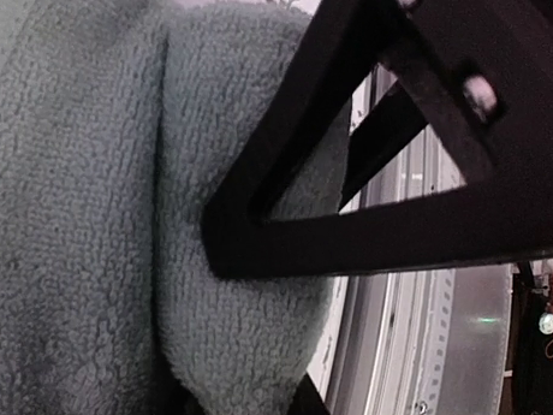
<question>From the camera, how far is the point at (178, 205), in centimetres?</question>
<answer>Looking through the camera, the point at (178, 205) is about 8.1 centimetres away.</answer>
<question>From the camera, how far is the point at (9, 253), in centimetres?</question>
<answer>Looking through the camera, the point at (9, 253) is about 6.5 centimetres away.</answer>
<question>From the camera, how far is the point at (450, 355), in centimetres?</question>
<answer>Looking through the camera, the point at (450, 355) is about 30.3 centimetres away.</answer>
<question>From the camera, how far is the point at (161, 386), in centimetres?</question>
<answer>Looking through the camera, the point at (161, 386) is about 8.6 centimetres away.</answer>
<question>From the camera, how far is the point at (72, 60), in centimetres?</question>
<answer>Looking through the camera, the point at (72, 60) is about 7.1 centimetres away.</answer>
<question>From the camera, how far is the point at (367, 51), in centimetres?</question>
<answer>Looking through the camera, the point at (367, 51) is about 7.0 centimetres away.</answer>
